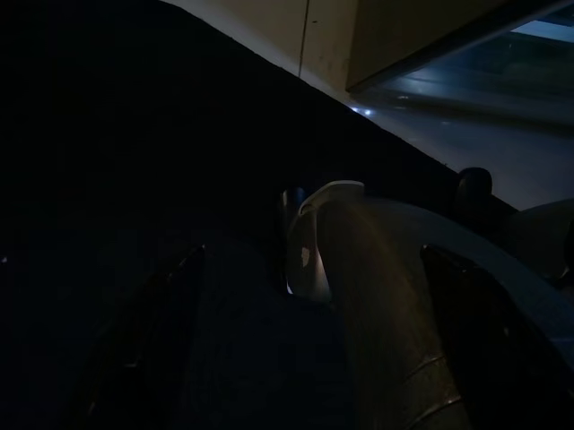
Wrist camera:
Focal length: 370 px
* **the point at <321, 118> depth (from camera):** 23.7 in.
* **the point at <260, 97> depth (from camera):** 23.0 in.
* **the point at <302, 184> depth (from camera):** 23.8 in.
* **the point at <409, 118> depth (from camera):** 24.5 in.
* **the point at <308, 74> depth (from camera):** 23.4 in.
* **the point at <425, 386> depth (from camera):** 3.7 in.
